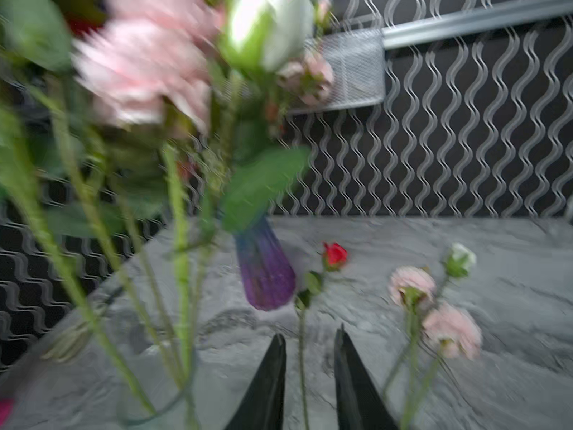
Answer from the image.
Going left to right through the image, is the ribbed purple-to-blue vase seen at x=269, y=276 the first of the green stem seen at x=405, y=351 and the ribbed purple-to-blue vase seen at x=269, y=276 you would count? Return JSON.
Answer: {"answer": "yes"}
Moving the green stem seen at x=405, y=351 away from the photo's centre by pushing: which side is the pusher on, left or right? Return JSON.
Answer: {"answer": "left"}
